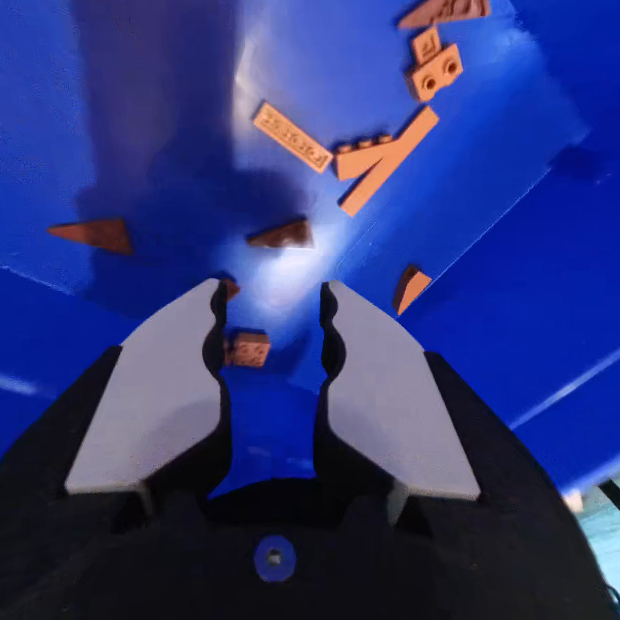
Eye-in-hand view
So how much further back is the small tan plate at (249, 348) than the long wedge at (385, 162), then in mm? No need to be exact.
About 33 mm

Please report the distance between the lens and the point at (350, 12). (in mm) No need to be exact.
About 119 mm

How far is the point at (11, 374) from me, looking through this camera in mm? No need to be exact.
About 111 mm

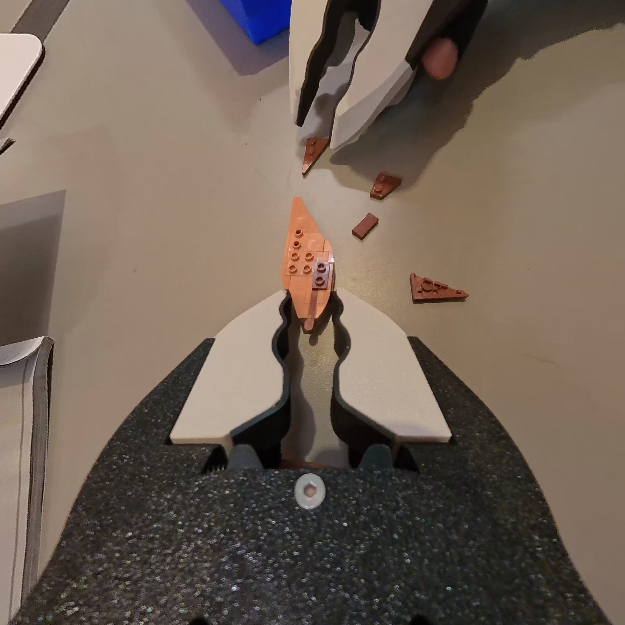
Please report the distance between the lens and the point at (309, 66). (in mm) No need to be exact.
About 147 mm

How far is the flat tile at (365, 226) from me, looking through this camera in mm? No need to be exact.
About 158 mm

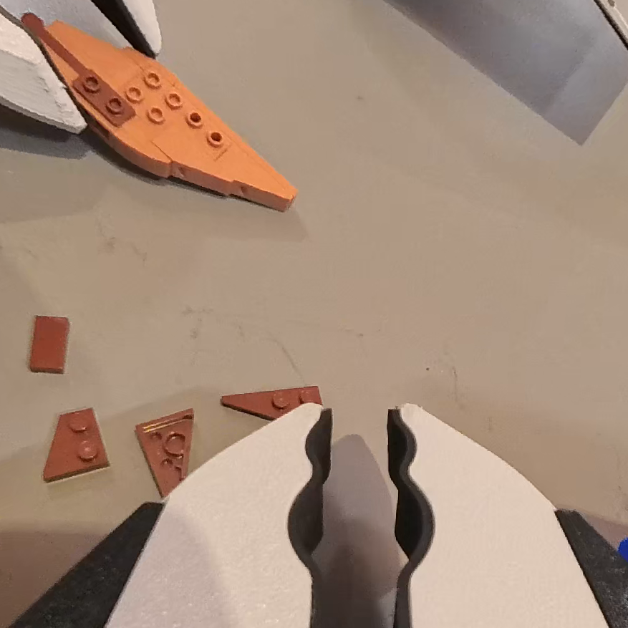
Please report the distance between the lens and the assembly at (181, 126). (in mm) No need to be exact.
About 200 mm

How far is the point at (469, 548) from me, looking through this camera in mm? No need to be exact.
About 80 mm

